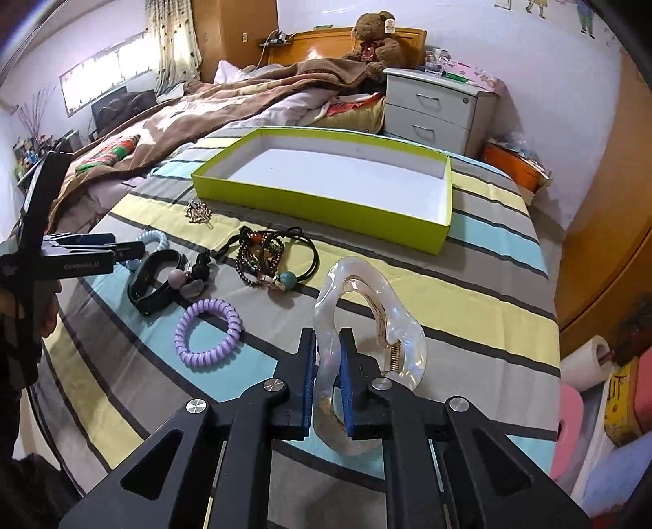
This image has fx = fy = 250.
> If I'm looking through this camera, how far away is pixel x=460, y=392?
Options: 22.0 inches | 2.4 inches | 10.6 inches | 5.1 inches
5.1 inches
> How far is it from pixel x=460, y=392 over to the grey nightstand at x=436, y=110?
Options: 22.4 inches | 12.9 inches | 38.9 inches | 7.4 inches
38.9 inches
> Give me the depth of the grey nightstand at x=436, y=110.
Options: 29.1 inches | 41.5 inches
29.1 inches
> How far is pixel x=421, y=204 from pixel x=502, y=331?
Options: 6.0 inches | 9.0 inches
6.0 inches
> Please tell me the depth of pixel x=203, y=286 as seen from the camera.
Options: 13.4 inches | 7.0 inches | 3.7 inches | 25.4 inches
7.0 inches
